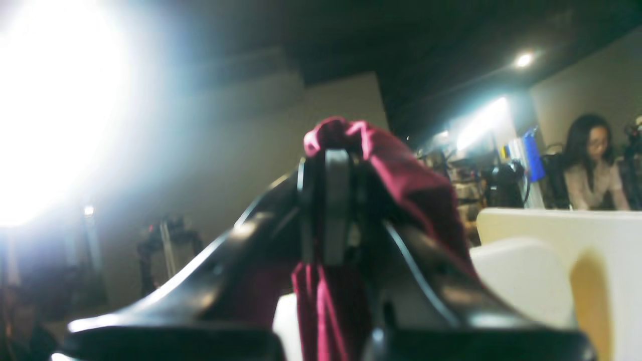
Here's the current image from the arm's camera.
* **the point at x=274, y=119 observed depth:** 2.55 m
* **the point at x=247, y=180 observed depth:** 2.46 m
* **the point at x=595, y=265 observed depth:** 0.53 m
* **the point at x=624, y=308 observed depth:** 0.48 m
